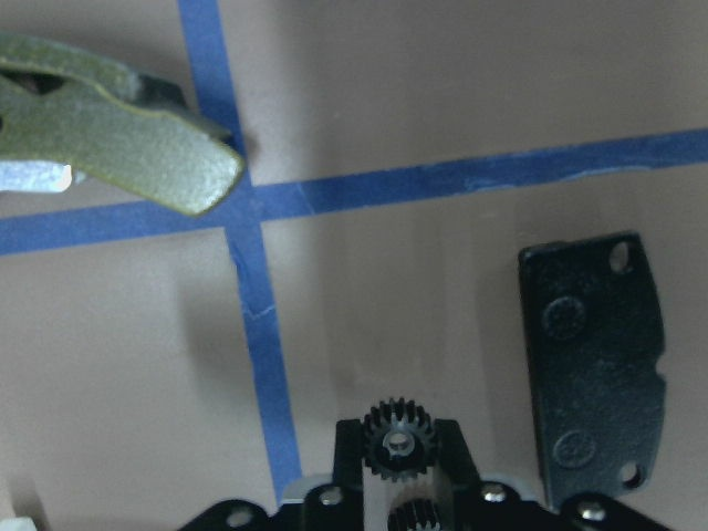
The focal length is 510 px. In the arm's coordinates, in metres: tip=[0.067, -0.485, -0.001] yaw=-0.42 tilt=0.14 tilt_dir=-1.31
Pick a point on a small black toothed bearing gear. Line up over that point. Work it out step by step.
Small black toothed bearing gear: at (399, 431)
Spot straight below the gripper: (396, 451)
Gap right in the picture ~ -0.002 m
Gap up in the picture ~ 0.016 m
Picture right, in the arm's axes = (cos(yaw), sin(yaw)) = (cos(-0.42), sin(-0.42)) = (0.913, -0.408)
Picture up, in the arm's axes = (-sin(yaw), cos(yaw)) = (0.408, 0.913)
Move = gap right * picture right + gap up * picture up = -0.002 * (0.913, -0.408) + 0.016 * (0.408, 0.913) = (0.005, 0.015) m
New position = tip + move = (0.067, -0.485) + (0.005, 0.015) = (0.072, -0.470) m
Length of the move = sqrt(0.005**2 + 0.015**2) = 0.016 m
Already lined up (within 0.02 m)? 0.016 < 0.02, so yes
